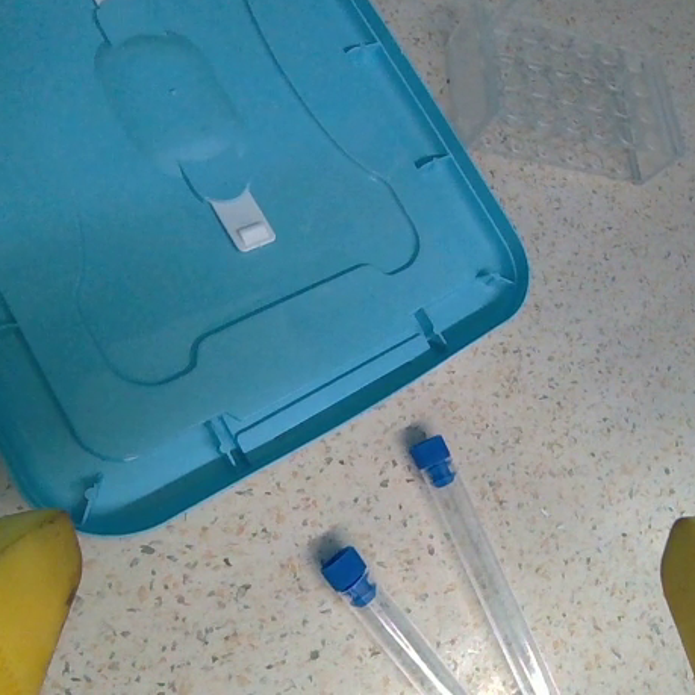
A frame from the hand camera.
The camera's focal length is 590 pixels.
If objects in the photo were listed from top to bottom, which of the blue cap located at (432, 456) or the lid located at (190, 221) would come earlier? -> the lid
Would shifting the lid to the left, in the camera's view, reduce its clearance from the blue cap located at (432, 456)? -> no
After mirroring the image top-to-bottom, is the lid on the right or left side? -> left
If you convert top-origin pixel y to y-up coordinates using y' = height - y, which has the smaller y', the blue cap located at (432, 456) or the lid? -> the blue cap
